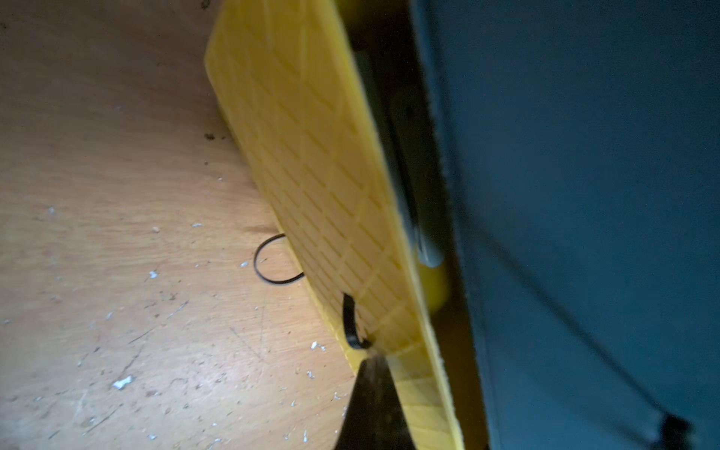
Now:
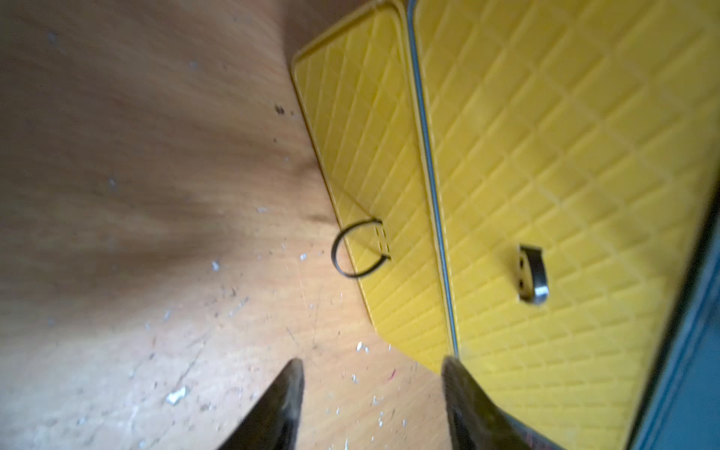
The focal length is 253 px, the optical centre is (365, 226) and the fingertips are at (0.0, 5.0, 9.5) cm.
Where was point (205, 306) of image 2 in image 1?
[145, 308]
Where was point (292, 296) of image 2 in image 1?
[235, 299]
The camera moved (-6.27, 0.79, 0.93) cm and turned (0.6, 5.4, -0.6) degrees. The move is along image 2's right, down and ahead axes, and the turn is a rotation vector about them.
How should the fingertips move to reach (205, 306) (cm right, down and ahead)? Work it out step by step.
Match in image 1: (145, 308)
Lens distortion: small
Without the rotation = (145, 308) rotated by (-0.6, -5.4, 0.6) degrees = (97, 316)
Parallax in x = 97 - 205 = -108 px
Pixels from centre = 97 - 365 = -268 px
Depth = (focal length * move right - pixels from centre * move ahead) / parallax = (253 * (-6.27) - (-268) * 0.93) / (-108) = (-1586.31 - (-249.24)) / (-108) = -1337.07 / (-108) = 12.4 cm
Right of the camera: about -7.9 cm
Down from the camera: about 3.7 cm
Offset = (right, down, depth) - fingertips = (-7.9, 3.7, 12.4) - (0.0, 5.0, 9.5) = (-7.9, -1.3, 2.9) cm
Between the fingers? no
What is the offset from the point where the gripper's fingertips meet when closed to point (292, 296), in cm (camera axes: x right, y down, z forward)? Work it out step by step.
Match in image 1: (235, 299)
Lens distortion: small
Without the rotation = (235, 299) rotated by (-0.6, -5.4, 0.6) degrees = (202, 304)
Parallax in x = 202 - 292 = -90 px
Pixels from centre = 202 - 365 = -163 px
Depth = (focal length * move right - pixels from centre * move ahead) / parallax = (253 * (-6.27) - (-163) * 0.93) / (-90) = (-1586.31 - (-151.59)) / (-90) = -1434.72 / (-90) = 15.9 cm
Right of the camera: about -4.7 cm
Down from the camera: about 4.1 cm
Offset = (right, down, depth) - fingertips = (-4.7, 4.1, 15.9) - (0.0, 5.0, 9.5) = (-4.7, -0.9, 6.4) cm
Between the fingers? no
